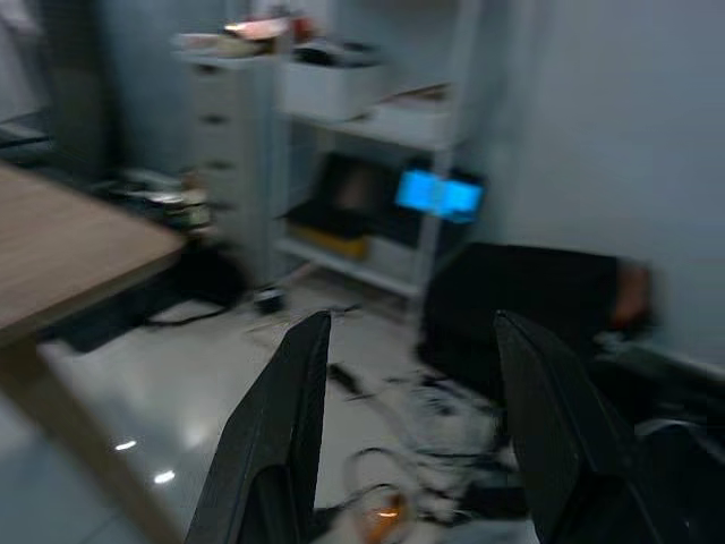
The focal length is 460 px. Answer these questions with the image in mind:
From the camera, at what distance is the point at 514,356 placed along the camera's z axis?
98 millimetres

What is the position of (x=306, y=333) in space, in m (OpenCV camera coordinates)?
(-0.011, 0.014, 0.094)

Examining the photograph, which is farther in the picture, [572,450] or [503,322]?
[503,322]

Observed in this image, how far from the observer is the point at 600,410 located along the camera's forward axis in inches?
2.96

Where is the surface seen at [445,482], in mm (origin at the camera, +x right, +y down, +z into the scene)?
(196, 499, 1059)

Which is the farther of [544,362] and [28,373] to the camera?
[28,373]

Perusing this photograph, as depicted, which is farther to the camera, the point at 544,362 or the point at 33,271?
the point at 33,271

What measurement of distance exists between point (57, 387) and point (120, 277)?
0.140 m

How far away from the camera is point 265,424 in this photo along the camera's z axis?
73 millimetres

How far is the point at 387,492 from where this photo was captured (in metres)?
1.029

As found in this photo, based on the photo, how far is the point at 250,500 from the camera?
6.5cm

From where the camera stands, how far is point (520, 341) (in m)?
0.095

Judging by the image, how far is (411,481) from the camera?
41.71 inches

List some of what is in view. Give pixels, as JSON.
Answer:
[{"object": "glowing blue screen", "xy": [438, 193]}]

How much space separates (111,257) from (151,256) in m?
0.039

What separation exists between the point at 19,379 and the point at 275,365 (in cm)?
47.5

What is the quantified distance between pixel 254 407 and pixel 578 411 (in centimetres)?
5.3

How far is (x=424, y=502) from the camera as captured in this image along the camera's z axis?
101.5 cm
